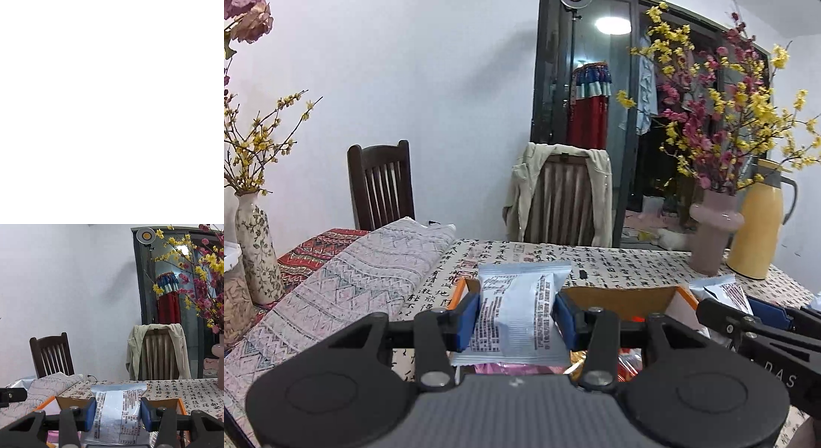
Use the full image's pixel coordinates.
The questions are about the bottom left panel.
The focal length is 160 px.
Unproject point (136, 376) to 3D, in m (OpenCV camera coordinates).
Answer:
(0.219, 0.361, 1.395)

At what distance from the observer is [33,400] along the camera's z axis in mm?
487

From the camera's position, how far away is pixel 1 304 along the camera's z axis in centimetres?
74.2

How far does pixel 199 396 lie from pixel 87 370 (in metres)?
1.393

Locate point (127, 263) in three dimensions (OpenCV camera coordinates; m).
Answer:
(0.186, -0.972, 1.983)

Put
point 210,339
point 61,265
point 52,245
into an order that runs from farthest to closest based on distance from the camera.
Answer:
point 210,339
point 61,265
point 52,245

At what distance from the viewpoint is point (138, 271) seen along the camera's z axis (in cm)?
199.3

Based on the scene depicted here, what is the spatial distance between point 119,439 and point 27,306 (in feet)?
3.458

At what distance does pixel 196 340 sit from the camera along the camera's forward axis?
1983mm

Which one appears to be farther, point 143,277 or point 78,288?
point 143,277

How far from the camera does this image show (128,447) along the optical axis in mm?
51

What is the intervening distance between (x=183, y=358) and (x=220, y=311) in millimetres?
882

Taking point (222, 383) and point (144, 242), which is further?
point (144, 242)

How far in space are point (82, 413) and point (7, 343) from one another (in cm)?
88.1

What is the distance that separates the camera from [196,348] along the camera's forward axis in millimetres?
1975

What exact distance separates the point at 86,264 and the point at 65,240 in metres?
0.521

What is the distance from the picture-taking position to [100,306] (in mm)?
1990

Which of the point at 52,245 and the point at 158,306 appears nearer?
the point at 52,245

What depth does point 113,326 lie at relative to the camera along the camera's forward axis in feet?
6.577

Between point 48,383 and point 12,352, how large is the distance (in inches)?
13.70

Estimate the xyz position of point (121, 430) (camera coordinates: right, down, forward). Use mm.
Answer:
(6, 67, 102)

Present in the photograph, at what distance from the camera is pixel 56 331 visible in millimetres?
1246

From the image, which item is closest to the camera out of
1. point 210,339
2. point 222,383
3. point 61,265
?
point 222,383
